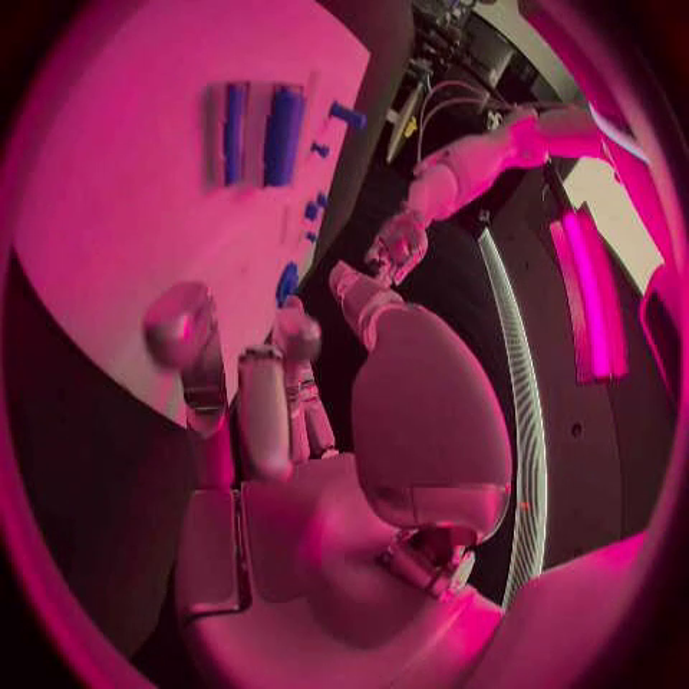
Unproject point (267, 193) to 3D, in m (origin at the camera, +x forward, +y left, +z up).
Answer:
(0.162, 0.072, 0.119)

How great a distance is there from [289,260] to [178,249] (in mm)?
228

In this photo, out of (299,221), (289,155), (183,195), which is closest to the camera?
(183,195)

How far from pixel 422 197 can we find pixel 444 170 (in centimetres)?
7.1

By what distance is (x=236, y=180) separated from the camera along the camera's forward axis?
3.99 inches

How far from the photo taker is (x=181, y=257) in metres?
0.099

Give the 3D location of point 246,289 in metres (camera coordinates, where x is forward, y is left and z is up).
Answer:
(0.207, 0.111, 0.051)

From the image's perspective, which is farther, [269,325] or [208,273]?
[269,325]

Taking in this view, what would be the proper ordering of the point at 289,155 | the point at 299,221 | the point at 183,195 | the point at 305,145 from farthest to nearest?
the point at 299,221 > the point at 305,145 > the point at 289,155 > the point at 183,195

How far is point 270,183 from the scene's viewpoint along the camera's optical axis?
127 millimetres

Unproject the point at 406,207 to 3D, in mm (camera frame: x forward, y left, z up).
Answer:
(338, -132, 218)

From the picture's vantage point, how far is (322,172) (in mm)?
257

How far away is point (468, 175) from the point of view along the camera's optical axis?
0.288 m

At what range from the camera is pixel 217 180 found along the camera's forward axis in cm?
9.8

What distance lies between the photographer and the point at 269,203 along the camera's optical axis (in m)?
0.173

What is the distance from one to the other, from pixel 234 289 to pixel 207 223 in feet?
0.256

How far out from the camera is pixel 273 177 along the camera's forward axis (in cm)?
12.4

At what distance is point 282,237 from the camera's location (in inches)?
9.55

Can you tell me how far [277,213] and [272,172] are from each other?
0.083m

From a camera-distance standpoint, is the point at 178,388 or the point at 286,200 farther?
the point at 286,200

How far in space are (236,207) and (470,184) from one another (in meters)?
0.427

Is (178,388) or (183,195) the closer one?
(183,195)

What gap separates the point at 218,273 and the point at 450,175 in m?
0.419
